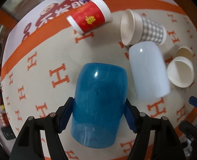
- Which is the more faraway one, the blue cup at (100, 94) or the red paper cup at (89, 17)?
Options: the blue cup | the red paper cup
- the red paper cup
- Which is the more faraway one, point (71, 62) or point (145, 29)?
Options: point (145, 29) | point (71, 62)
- point (71, 62)
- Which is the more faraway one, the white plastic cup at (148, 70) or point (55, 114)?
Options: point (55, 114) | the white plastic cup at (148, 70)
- the white plastic cup at (148, 70)
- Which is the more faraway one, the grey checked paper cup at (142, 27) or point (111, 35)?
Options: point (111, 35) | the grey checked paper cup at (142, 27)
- point (111, 35)
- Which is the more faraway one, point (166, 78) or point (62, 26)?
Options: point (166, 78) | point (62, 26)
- point (62, 26)
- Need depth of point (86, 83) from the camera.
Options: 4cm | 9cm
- 9cm
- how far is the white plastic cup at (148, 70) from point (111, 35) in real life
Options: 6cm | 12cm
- 12cm
